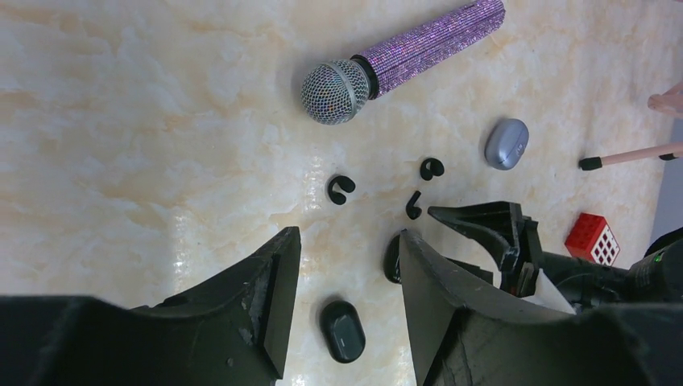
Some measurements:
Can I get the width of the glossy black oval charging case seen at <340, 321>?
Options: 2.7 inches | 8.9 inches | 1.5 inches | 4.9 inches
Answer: 1.5 inches
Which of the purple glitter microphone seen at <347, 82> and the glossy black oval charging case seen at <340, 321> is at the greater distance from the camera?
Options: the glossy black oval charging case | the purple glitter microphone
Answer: the glossy black oval charging case
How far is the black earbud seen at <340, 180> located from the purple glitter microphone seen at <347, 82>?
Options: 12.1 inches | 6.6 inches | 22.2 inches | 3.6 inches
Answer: 3.6 inches
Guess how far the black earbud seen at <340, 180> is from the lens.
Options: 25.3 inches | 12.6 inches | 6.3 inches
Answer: 12.6 inches
